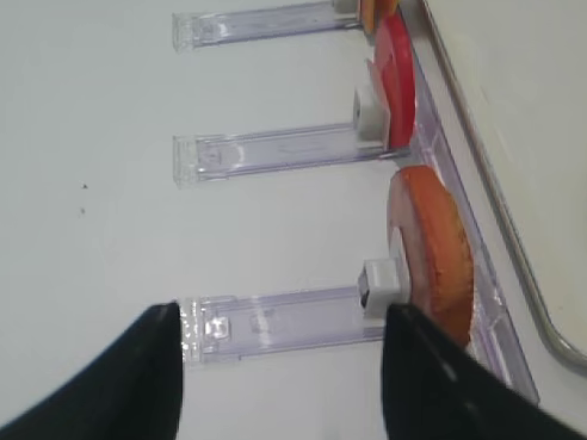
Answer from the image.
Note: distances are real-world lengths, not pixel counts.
distance between pixel (365, 93) and pixel (261, 394):
19.1 centimetres
estimated depth of pixel (136, 394):
8.9 centimetres
pixel (112, 372) camera distance:
8.8 centimetres
pixel (112, 372) to pixel (280, 274) dist:
26.5 centimetres
depth of pixel (529, 18):
46.2 centimetres
3D dist pixel (529, 18) to pixel (136, 394):
46.6 centimetres
estimated depth of pixel (280, 274):
35.3 centimetres
pixel (261, 394) compared to pixel (365, 93), nearer:
pixel (261, 394)
